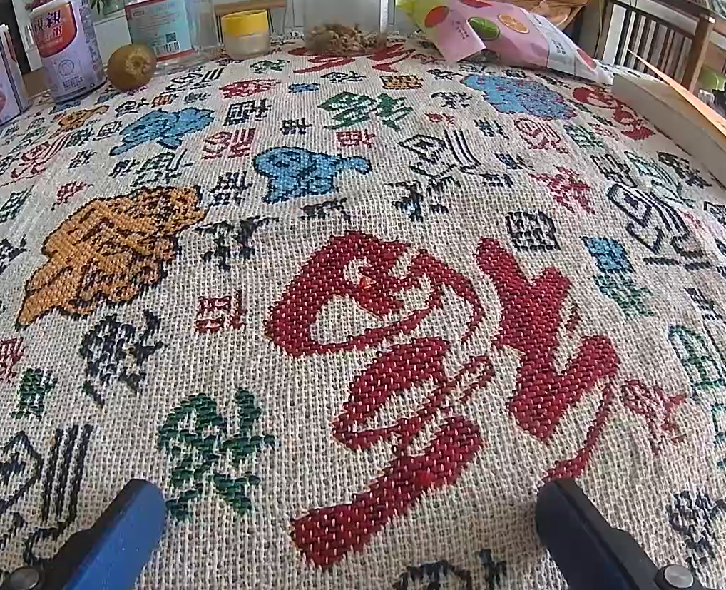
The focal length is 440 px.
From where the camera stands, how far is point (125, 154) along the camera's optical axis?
243mm

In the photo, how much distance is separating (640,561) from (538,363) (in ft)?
0.264

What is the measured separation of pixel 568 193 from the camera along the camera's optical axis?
194 millimetres

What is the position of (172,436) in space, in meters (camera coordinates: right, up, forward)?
(-0.056, -0.040, 0.115)

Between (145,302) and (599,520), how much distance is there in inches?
6.33

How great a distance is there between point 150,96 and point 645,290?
0.379 metres

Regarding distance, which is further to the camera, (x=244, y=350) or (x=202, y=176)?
(x=202, y=176)

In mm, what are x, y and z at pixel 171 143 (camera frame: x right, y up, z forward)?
(-118, 100, 248)

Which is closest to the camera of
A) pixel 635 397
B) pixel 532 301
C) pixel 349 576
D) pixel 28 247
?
pixel 349 576

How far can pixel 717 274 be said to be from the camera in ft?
0.567

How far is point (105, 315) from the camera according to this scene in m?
0.148

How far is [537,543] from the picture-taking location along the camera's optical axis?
0.095 metres

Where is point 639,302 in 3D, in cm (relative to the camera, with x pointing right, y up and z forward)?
(11.5, 0.1, 15.7)

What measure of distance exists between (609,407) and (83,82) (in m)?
0.507

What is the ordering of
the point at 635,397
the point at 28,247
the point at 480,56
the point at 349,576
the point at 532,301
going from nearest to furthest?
the point at 349,576 < the point at 635,397 < the point at 532,301 < the point at 28,247 < the point at 480,56

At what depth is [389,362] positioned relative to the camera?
13.4cm

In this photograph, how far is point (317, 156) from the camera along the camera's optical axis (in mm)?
224

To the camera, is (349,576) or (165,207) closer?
(349,576)

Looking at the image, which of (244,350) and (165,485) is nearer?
(165,485)

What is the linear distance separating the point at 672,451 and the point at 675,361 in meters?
0.041

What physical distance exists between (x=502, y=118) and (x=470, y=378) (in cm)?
20.8

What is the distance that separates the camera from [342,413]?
12.2 cm

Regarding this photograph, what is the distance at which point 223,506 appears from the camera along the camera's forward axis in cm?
10.1
